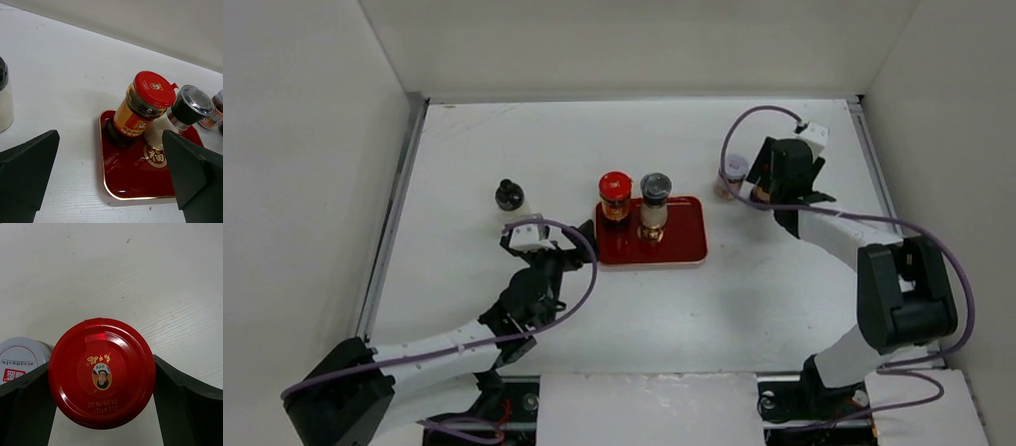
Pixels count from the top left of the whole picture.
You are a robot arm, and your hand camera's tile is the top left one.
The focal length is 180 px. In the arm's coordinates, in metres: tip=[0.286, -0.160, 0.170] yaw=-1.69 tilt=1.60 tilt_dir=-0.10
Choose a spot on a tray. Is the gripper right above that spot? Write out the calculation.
Tray: at (125, 179)
Going straight down, the gripper lands at: (69, 192)
Gap right in the image ≈ 0.088 m
Gap up in the image ≈ 0.033 m
Image right, in the arm's axes = (cos(yaw), sin(yaw)) = (cos(-1.69), sin(-1.69)) = (-0.119, -0.993)
Image up, in the arm's axes = (-sin(yaw), cos(yaw)) = (0.993, -0.119)
Move = gap right · image right + gap up · image up = 0.088 · (-0.119, -0.993) + 0.033 · (0.993, -0.119) = (0.022, -0.091) m
Goal = tip + move = (0.286, -0.160) + (0.022, -0.091) = (0.308, -0.251) m
Distance to move = √(0.022² + (-0.091)²) = 0.094 m
Lined up (within 0.02 m)? 0.094 ≥ 0.02, so no
